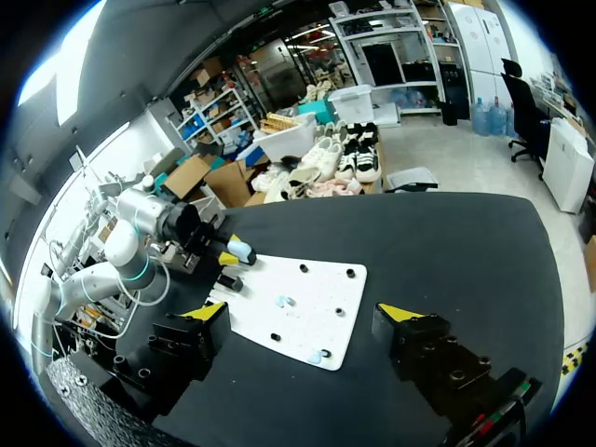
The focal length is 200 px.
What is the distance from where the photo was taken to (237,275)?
0.380 metres

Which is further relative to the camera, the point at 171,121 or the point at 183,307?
the point at 171,121

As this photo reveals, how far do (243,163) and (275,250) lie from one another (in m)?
1.907

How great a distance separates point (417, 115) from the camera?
7.399ft

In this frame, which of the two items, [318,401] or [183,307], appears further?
[183,307]

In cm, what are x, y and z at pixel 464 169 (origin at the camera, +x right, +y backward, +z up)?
(148.4, -127.1, 59.4)

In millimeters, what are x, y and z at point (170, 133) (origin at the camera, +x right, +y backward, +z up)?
(-3489, -3867, 2669)

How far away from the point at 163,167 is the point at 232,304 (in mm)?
3642

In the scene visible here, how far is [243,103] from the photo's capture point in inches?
111.55

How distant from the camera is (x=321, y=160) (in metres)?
0.933

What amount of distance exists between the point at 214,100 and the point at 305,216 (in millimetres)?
3856

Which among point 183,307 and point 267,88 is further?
point 267,88

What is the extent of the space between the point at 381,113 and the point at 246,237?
1415mm

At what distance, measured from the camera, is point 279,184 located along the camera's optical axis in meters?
1.006

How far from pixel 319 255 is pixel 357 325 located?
0.142 metres

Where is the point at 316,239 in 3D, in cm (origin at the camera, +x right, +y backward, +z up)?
(2.7, -37.1, -1.1)

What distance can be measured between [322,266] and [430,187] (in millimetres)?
1125

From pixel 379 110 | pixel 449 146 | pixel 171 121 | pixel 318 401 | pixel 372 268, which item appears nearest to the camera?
pixel 318 401

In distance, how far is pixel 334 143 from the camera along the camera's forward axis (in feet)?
3.280

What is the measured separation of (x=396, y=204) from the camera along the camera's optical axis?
0.345 m

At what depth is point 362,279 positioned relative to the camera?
0.269 metres

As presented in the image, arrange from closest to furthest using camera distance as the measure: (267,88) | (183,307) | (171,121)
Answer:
(183,307)
(267,88)
(171,121)

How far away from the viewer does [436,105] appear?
188.9 centimetres
